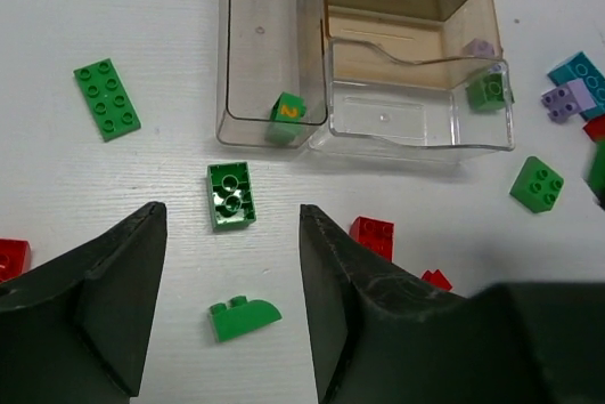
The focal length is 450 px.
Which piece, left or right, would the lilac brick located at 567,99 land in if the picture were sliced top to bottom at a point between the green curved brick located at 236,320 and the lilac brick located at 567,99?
right

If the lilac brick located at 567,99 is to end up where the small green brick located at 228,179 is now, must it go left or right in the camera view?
left

